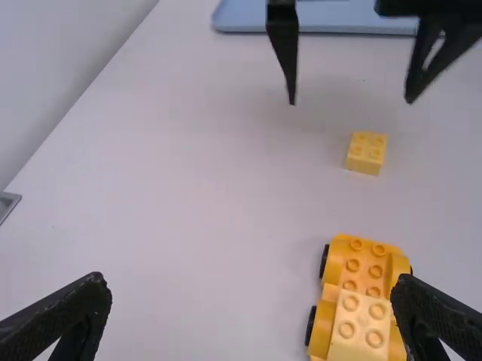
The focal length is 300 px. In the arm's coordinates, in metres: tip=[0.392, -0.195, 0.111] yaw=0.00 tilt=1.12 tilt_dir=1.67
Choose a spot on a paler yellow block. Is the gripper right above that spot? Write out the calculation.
Paler yellow block: pixel (361, 326)
Where the gripper would land: (286, 352)
Offset right in the image ≈ 0.049 m
Offset up in the image ≈ 0.009 m
Image right, in the arm's axes = (cos(yaw), sin(yaw)) = (cos(0.00), sin(0.00)) = (1.000, 0.000)
Image up, in the arm's axes = (-sin(yaw), cos(yaw)) = (0.000, 1.000)
Move = offset right × image right + offset up × image up = 0.049 × (1.000, 0.000) + 0.009 × (0.000, 1.000) = (0.049, 0.009) m
New position = tip + move = (0.392, -0.195) + (0.049, 0.009) = (0.441, -0.186) m
Length of the move = √(0.049² + 0.009²) = 0.050 m
Lined up (within 0.02 m)? 0.050 ≥ 0.02, so no
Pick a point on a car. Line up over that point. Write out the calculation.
Car: pixel (376, 266)
Where the gripper would land: (286, 352)
Offset right in the image ≈ 0.070 m
Offset up in the image ≈ 0.050 m
Image right, in the arm's axes = (cos(yaw), sin(yaw)) = (cos(0.00), sin(0.00)) = (1.000, 0.000)
Image up, in the arm's axes = (-sin(yaw), cos(yaw)) = (0.000, 1.000)
Move = offset right × image right + offset up × image up = 0.070 × (1.000, 0.000) + 0.050 × (0.000, 1.000) = (0.070, 0.050) m
New position = tip + move = (0.392, -0.195) + (0.070, 0.050) = (0.462, -0.145) m
Length of the move = √(0.070² + 0.050²) = 0.086 m
Lined up already (within 0.02 m)? 0.086 ≥ 0.02, so no
